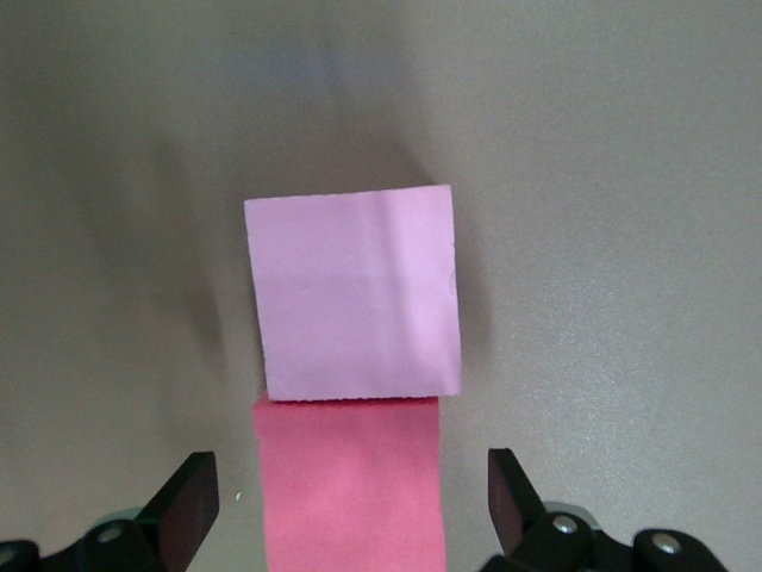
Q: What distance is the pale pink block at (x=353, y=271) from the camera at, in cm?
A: Roughly 13.3 cm from the viewpoint.
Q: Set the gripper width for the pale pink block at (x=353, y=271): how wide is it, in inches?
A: I'd estimate 2.3 in.
